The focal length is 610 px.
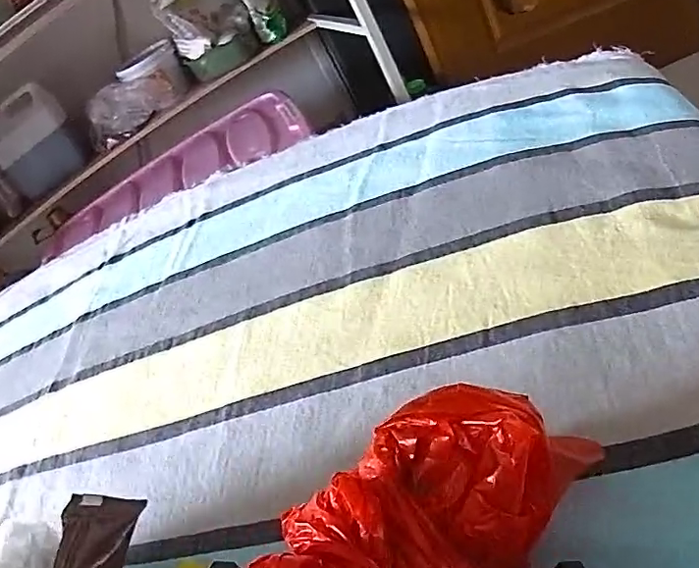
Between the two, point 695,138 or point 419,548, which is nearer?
point 419,548

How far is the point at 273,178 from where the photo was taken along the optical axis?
336mm

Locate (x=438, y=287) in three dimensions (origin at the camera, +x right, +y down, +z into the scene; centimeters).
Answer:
(3.1, 0.1, 21.0)

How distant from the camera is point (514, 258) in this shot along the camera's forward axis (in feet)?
0.672

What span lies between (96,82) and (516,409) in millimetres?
1316

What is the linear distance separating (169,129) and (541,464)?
1.206 metres

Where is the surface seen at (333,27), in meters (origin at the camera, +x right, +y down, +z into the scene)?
(-0.036, -0.489, 1.074)

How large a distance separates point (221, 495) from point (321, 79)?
4.024 ft

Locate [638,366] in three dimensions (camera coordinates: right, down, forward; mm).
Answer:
(79, 20, 152)

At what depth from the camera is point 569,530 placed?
0.126 meters

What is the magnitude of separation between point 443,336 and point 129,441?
0.130 metres

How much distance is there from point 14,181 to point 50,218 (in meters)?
0.120

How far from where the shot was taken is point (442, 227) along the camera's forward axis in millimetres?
237

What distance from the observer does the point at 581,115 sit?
0.858 feet

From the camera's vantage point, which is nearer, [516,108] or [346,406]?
[346,406]

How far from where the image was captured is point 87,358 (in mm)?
287

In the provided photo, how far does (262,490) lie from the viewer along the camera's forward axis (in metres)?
0.176

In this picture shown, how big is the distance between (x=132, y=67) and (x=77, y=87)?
6.86 inches

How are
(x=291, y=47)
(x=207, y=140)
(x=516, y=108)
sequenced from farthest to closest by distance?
1. (x=291, y=47)
2. (x=207, y=140)
3. (x=516, y=108)

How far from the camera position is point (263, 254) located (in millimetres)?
280

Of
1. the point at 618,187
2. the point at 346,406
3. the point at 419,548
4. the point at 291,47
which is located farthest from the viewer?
the point at 291,47

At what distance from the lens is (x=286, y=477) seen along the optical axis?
6.93 inches

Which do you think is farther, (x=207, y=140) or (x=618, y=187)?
(x=207, y=140)
